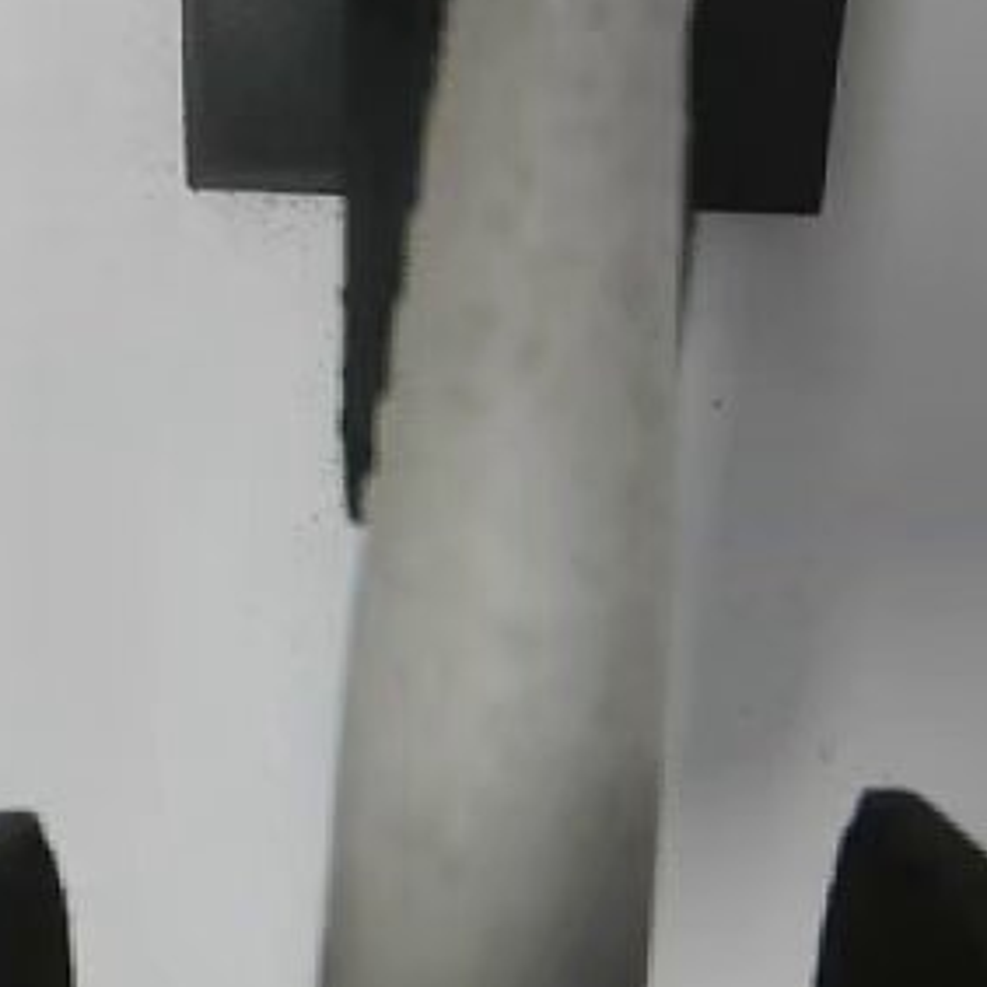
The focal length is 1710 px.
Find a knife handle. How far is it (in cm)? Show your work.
Location: (512, 505)
Opposite edges: (351, 644), (666, 652)
Size in the image = √((666 - 351)² + (652 - 644)²) = 315 px
Physical size ≈ 1.6 cm
Distance from the camera = focal length · physical size / size in the image = 1710 · 1.6 / 315 = 8.7 cm
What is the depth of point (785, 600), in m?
0.237
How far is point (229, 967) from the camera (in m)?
0.264
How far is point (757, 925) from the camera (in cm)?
25.9
